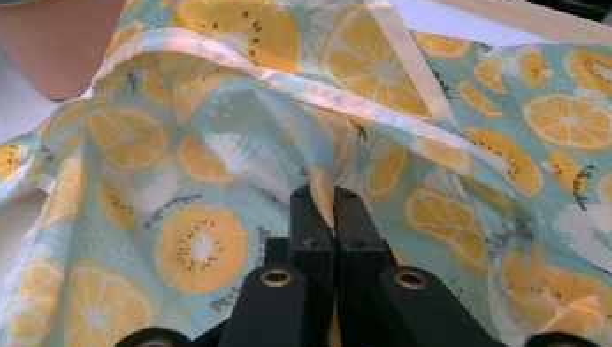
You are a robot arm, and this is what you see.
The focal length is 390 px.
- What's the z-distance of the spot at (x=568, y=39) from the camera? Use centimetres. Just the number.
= 30.0
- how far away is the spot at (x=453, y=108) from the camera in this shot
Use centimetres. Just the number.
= 23.9
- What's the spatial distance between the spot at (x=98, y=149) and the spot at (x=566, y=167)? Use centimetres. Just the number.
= 24.1
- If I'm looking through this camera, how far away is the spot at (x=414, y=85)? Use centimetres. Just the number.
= 16.7
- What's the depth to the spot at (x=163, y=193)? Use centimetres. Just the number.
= 19.2
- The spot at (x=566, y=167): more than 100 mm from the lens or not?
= Yes.
